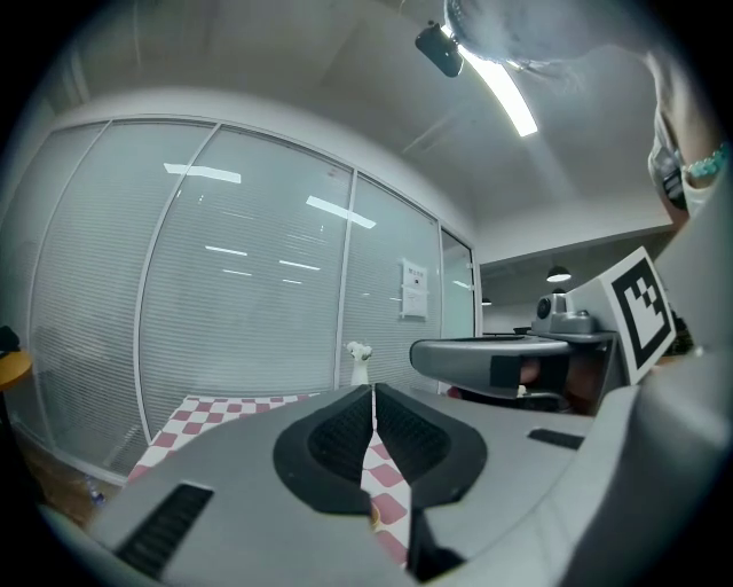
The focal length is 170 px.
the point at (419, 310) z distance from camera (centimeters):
145.6
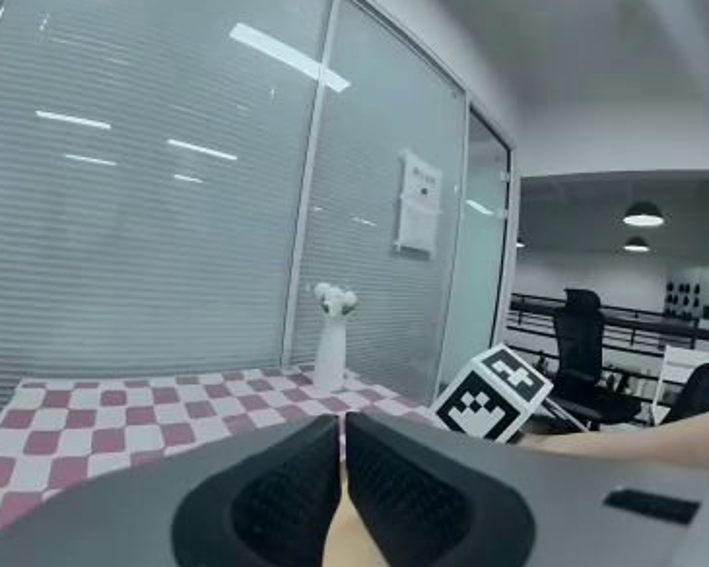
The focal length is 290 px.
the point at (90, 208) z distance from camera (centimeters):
56.6
